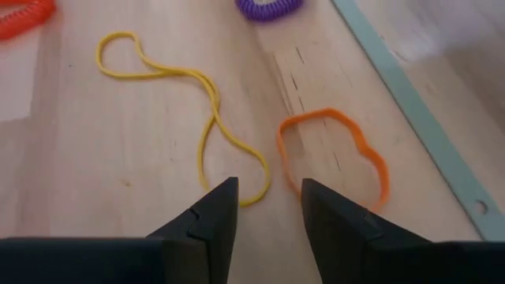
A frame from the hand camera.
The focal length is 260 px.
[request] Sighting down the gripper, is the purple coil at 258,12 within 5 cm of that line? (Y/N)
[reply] N
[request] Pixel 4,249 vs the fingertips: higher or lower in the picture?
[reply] lower
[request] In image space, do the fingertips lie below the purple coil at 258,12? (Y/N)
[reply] Y
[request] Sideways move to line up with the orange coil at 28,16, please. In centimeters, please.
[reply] left by 15.7 cm
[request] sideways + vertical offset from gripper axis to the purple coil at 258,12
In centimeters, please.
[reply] left by 0.5 cm / up by 7.8 cm
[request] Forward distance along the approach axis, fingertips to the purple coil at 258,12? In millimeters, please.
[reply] 97 mm
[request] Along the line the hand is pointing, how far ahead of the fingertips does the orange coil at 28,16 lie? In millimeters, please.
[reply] 91 mm
